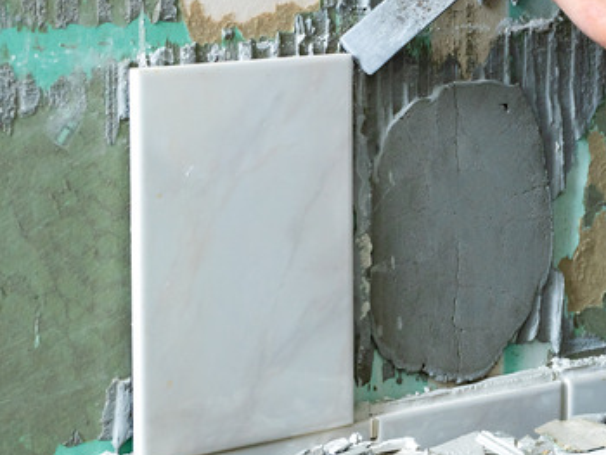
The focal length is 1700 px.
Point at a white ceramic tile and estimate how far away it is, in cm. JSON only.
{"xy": [241, 253], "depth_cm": 101.2}
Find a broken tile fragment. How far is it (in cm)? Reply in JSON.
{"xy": [580, 435], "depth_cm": 105.8}
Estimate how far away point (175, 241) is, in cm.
98.7
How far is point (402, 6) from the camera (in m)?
1.03
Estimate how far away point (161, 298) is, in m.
0.98
